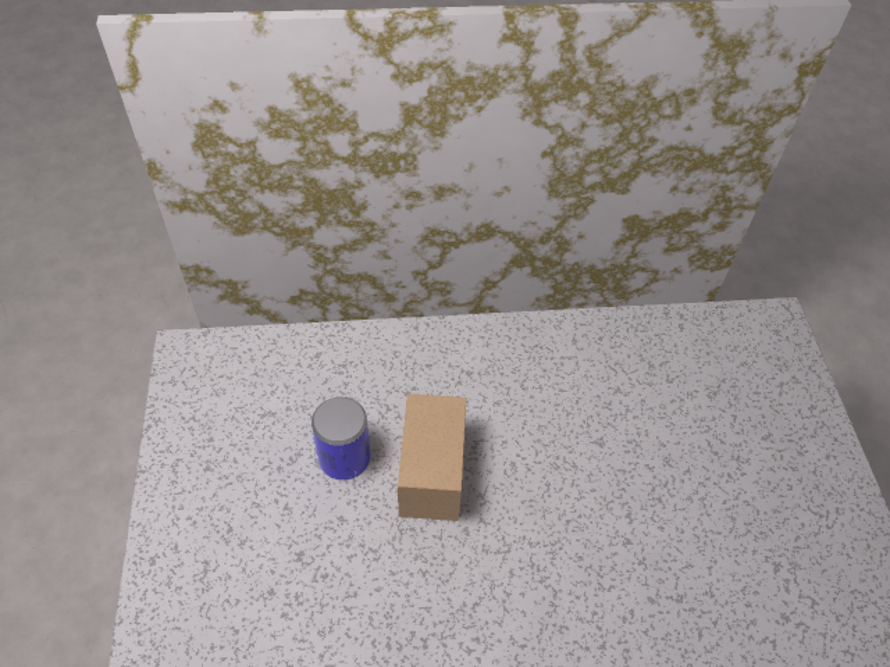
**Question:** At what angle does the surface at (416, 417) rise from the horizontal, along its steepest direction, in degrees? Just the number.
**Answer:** 0

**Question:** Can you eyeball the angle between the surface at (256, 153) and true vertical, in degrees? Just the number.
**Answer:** 0

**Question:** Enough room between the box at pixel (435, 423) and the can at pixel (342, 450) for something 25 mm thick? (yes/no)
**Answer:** yes

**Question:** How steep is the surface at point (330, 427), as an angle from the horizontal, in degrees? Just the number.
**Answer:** 0

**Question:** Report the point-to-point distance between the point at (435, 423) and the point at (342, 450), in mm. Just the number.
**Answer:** 130

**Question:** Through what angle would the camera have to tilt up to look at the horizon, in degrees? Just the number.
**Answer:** 54

